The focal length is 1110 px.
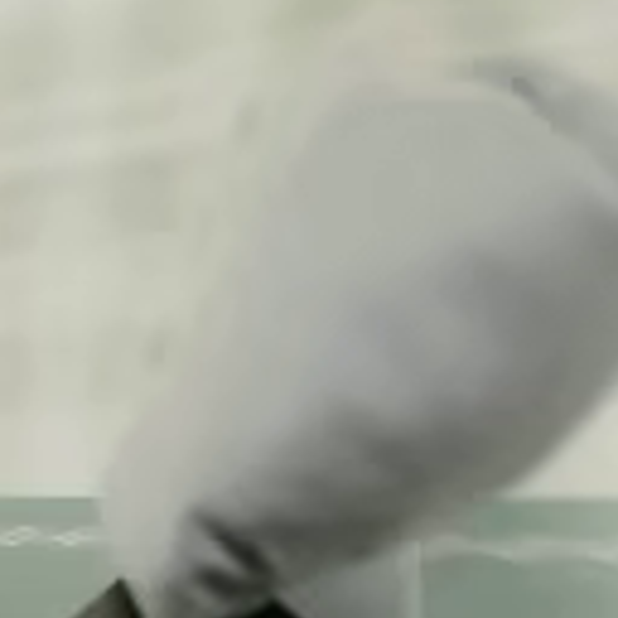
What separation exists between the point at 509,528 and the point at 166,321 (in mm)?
173

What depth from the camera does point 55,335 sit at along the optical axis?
0.52 metres

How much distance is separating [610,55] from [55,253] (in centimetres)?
25.9

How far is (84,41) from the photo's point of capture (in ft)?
1.73

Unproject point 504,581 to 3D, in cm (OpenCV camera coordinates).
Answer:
(7.2, 10.2, 41.9)

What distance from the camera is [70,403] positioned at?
0.51 m

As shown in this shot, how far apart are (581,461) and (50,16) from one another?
32.5cm

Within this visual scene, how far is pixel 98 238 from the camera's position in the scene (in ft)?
1.69

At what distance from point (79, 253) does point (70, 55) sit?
0.10 metres

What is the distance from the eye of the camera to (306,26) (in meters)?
0.48

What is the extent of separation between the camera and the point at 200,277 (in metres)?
0.49

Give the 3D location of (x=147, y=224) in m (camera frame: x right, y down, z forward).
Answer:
(-0.074, -0.039, 0.503)

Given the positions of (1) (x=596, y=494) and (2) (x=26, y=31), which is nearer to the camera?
(1) (x=596, y=494)

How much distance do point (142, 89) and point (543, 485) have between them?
251 millimetres

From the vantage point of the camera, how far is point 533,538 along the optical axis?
1.365 feet

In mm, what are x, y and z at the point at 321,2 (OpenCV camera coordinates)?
(4, -128, 474)

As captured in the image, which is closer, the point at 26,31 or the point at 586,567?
the point at 586,567

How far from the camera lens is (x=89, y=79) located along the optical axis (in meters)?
0.53

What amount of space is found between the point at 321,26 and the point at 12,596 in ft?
0.97

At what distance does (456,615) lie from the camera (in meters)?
0.42
